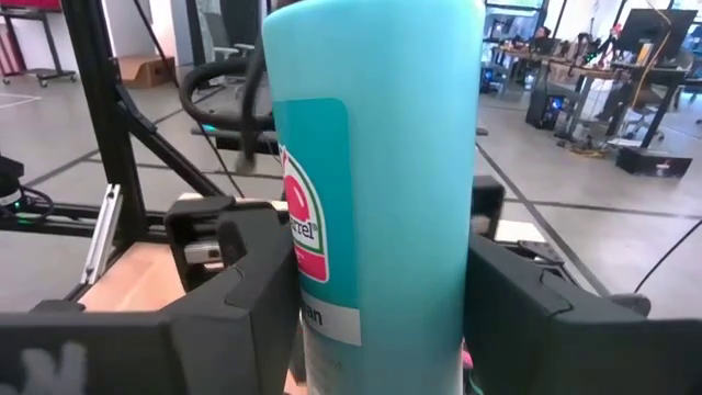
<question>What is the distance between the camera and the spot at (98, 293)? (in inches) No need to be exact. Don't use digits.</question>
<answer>Nineteen inches.</answer>
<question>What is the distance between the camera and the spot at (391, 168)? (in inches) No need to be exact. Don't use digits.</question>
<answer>Three inches.</answer>
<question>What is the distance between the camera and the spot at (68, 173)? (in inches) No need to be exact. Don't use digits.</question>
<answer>Ninety-nine inches.</answer>
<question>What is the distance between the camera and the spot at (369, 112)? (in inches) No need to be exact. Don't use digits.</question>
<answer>Three inches.</answer>
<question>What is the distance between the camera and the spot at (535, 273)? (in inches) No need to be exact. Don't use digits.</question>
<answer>Three inches.</answer>
